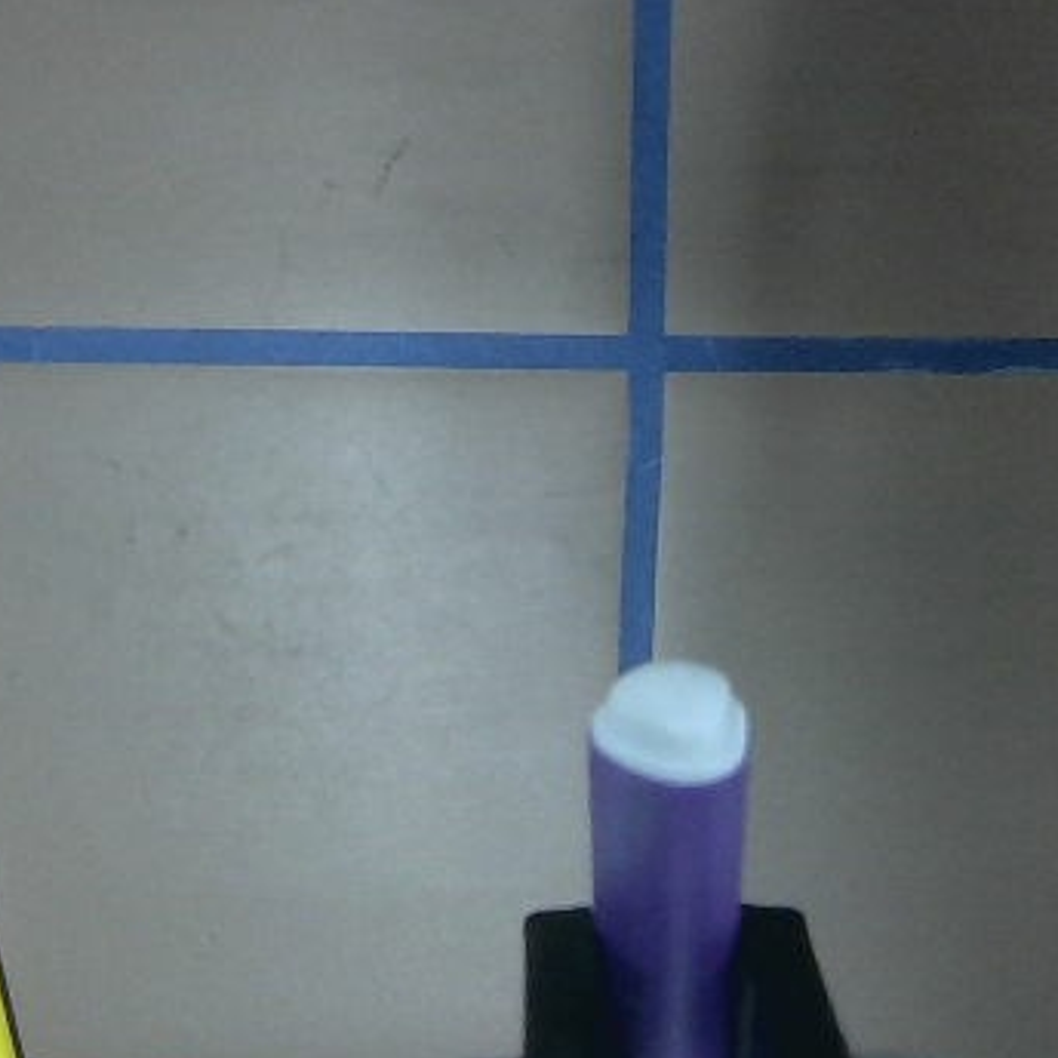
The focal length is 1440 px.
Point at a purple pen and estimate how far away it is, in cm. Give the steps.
Position in the image: (672, 727)
Opposite edges: (601, 939), (733, 939)
Span in pixels = 733 - 601 = 132 px
True span ≈ 1.3 cm
Distance = focal length * true span / span in pixels = 1440 * 1.3 / 132 = 14.2 cm
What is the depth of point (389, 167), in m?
0.39
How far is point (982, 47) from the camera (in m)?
0.37
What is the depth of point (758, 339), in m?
0.40
